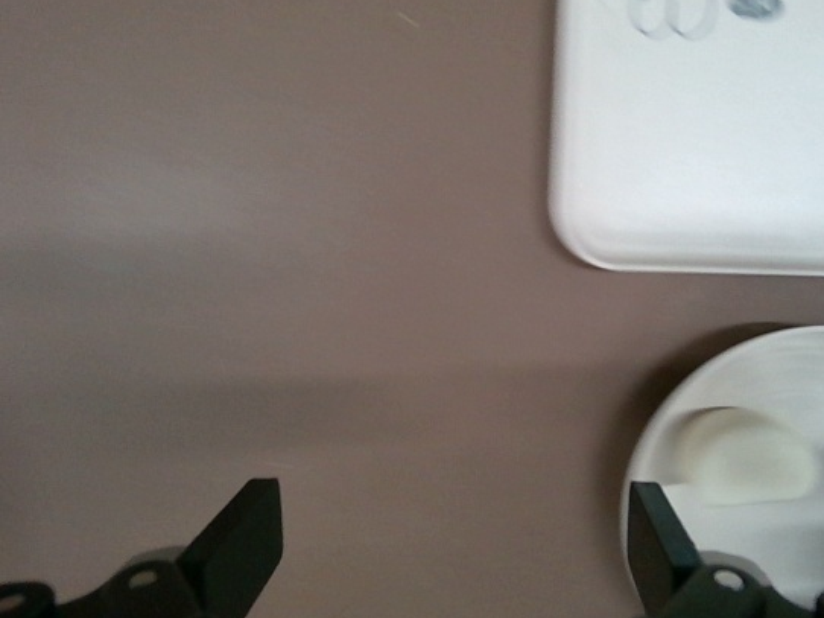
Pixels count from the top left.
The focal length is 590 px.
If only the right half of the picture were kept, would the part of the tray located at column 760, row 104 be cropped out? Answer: no
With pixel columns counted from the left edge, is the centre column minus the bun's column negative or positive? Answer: negative
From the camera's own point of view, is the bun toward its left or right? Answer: right
